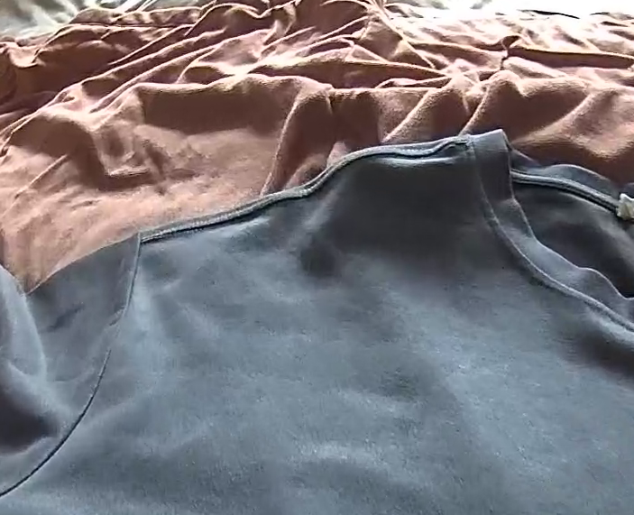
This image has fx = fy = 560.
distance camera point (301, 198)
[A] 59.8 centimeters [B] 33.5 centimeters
B
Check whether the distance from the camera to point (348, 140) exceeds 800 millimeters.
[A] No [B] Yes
A
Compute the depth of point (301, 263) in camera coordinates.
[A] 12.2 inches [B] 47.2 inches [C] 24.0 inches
A
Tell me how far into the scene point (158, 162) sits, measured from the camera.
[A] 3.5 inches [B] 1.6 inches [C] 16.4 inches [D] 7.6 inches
C
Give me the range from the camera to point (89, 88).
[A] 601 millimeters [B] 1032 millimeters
A
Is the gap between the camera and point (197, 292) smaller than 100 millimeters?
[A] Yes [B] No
B
